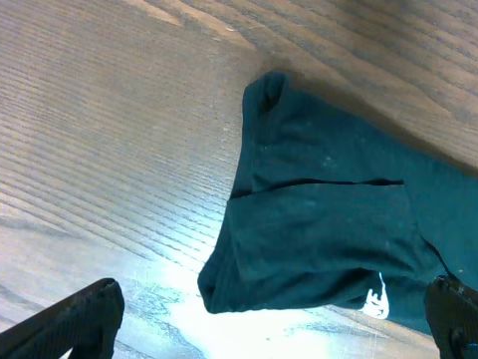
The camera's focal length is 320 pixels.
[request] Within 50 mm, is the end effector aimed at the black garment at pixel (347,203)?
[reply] no
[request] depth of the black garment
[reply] roughly 249 mm
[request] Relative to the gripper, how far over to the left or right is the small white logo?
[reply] 80 mm right
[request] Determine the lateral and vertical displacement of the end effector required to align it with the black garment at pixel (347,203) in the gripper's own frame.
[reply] 55 mm right, then 54 mm down
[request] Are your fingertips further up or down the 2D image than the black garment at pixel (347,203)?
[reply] down
